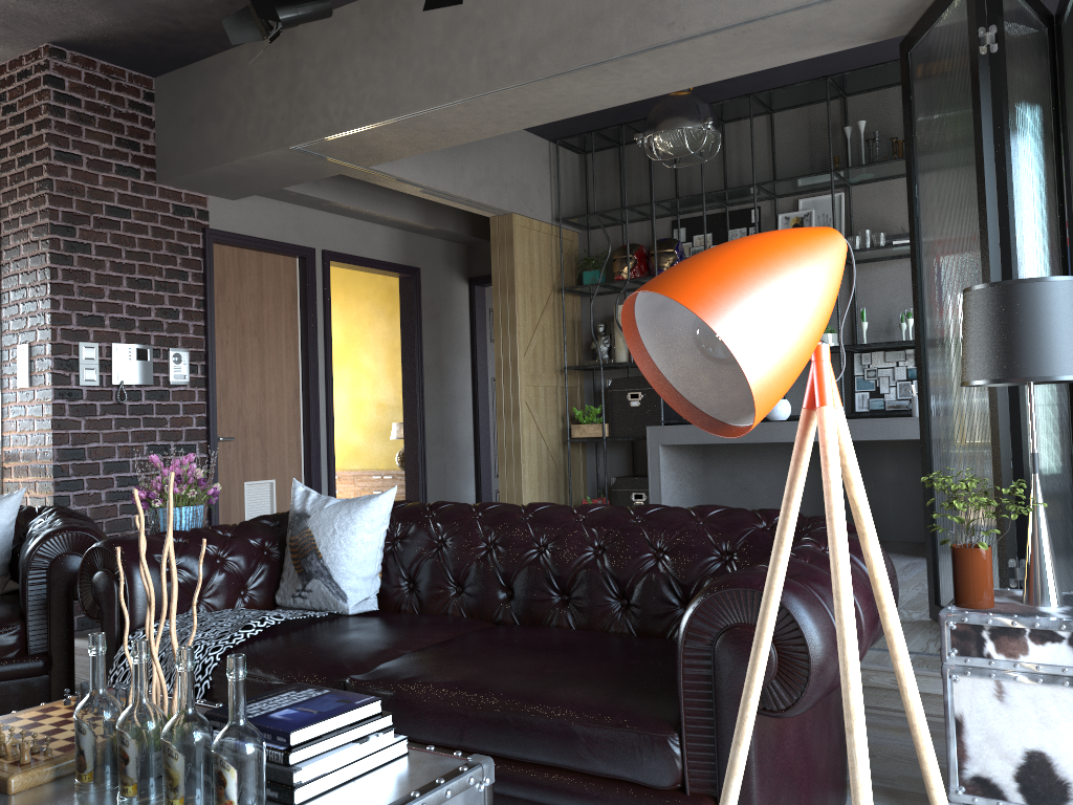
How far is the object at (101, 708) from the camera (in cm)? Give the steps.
Endpoints: (101, 632), (91, 802)
True span ≈ 32.2 cm
Span in the image = √((101 - 91)² + (802 - 632)²) = 170 px
Focal length ≈ 930 px
Distance = focal length × true span / span in the image = 930 × 32.2 / 170 = 176.2 cm
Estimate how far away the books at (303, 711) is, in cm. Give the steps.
Endpoints: (213, 720), (371, 696)
True span ≈ 31.5 cm
Span in the image = √((371 - 213)² + (720 - 696)²) = 160 px
Distance = focal length × true span / span in the image = 930 × 31.5 / 160 = 183.1 cm
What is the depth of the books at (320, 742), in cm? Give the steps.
Endpoints: (266, 756), (391, 725)
True span ≈ 25.3 cm
Span in the image = √((391 - 266)² + (756 - 725)²) = 129 px
Distance = focal length × true span / span in the image = 930 × 25.3 / 129 = 182.4 cm
